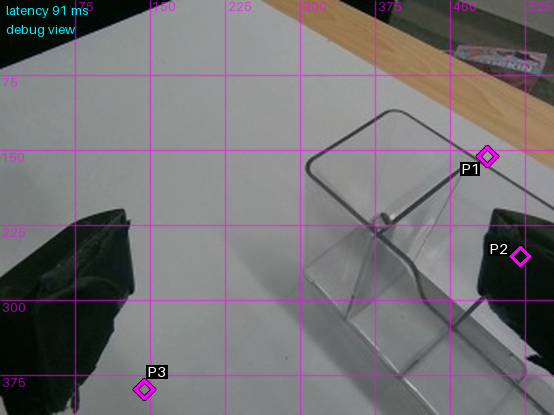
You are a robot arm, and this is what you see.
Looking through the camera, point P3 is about 20.7 cm away.
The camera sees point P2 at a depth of 8.0 cm.
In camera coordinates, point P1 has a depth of 29.8 cm.
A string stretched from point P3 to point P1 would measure 29.2 cm.
